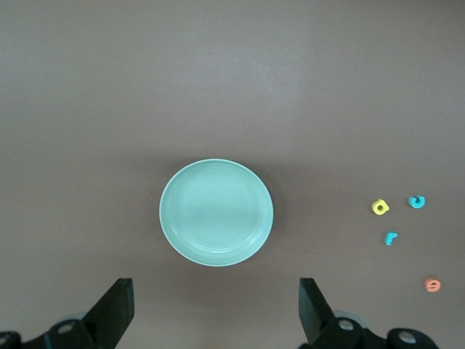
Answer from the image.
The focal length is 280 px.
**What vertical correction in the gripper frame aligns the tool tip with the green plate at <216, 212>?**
It's 1.2 in down.

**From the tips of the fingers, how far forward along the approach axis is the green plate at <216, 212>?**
Looks like 13.6 in.

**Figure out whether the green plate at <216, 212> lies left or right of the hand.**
My answer: left.

